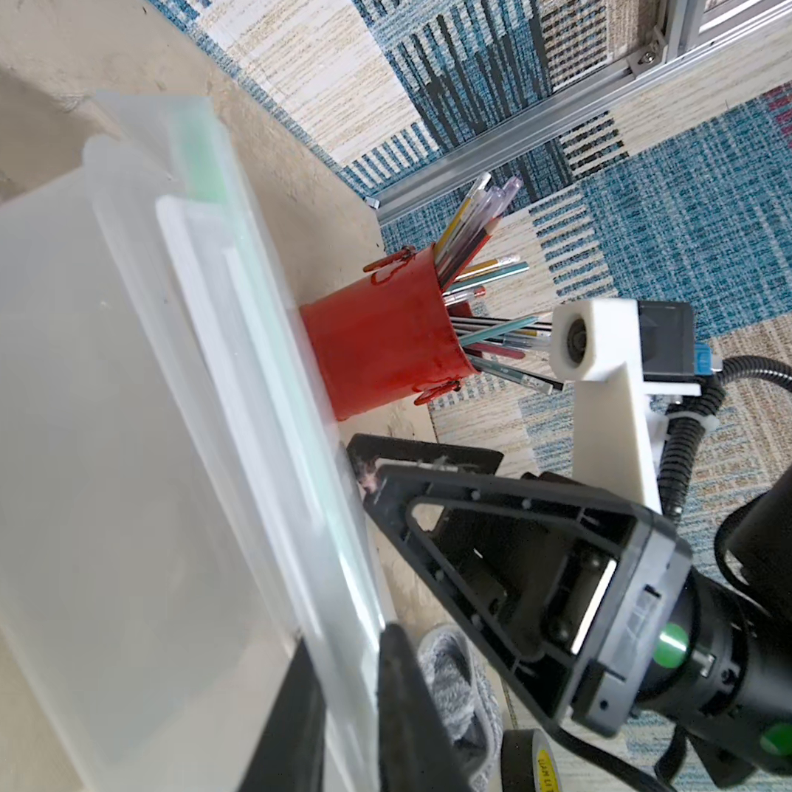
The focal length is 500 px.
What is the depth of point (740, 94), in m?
0.521
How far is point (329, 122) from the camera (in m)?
0.540
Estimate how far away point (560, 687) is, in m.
0.146
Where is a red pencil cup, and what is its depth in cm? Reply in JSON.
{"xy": [376, 327], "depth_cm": 33.6}
